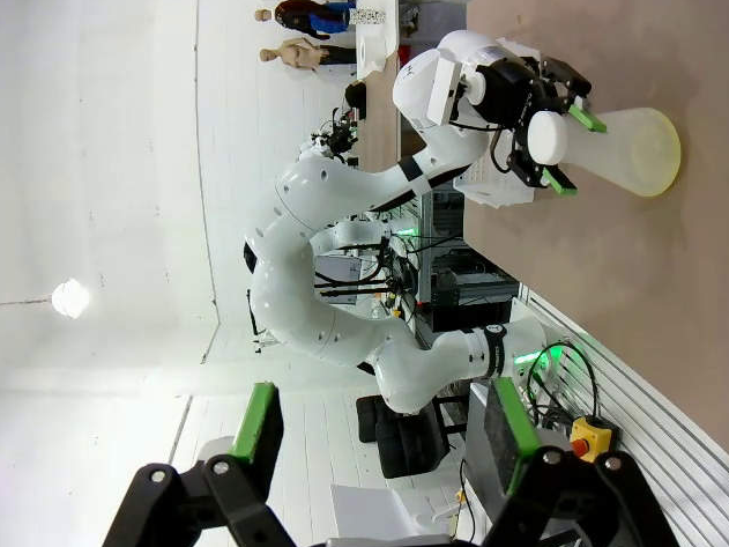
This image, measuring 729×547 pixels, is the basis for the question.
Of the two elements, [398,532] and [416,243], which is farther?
[416,243]

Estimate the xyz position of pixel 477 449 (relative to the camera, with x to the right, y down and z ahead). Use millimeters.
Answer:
(334, 518, 1132)

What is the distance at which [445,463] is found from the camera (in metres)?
2.56

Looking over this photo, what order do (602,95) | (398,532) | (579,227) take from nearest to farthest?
(602,95) → (579,227) → (398,532)

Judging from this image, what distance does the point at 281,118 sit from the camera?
163.67 inches

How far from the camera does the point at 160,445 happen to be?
259.6cm

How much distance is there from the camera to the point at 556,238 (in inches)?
24.45

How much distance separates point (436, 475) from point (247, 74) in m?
4.05

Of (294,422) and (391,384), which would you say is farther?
(294,422)

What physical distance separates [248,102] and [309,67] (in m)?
0.72

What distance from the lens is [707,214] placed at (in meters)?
0.32

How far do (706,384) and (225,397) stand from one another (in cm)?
341.4

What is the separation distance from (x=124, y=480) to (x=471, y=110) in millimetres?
2919

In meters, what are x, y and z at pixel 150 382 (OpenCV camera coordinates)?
(-1.926, 0.969, 3.346)

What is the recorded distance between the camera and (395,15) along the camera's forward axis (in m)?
1.44

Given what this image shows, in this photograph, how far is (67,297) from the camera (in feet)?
12.16

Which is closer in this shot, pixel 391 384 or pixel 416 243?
pixel 391 384

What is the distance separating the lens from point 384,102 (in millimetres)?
1831

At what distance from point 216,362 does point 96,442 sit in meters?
1.44

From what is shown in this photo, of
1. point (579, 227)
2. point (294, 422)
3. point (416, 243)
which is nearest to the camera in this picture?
point (579, 227)

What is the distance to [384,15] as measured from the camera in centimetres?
153.2

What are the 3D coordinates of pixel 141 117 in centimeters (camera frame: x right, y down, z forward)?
(-235.9, -165.8, 379.0)

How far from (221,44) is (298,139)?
53.64 inches
